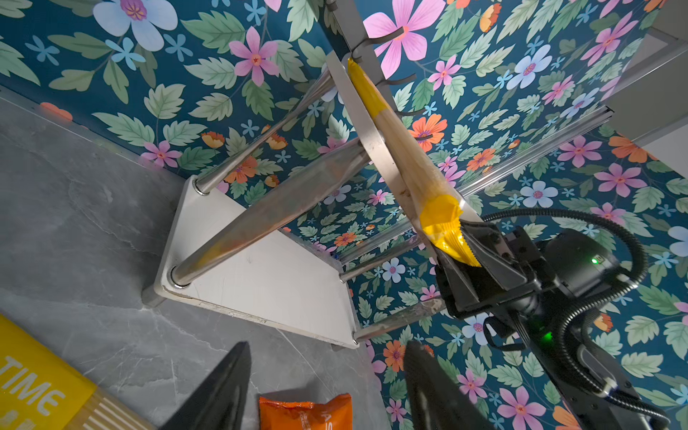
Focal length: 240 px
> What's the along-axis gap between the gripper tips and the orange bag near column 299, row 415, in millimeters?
Approx. 148 mm.
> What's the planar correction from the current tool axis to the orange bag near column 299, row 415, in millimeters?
53 mm to the left and 358 mm down.
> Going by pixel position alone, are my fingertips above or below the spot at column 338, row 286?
Below.
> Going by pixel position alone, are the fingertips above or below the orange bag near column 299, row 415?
Above.
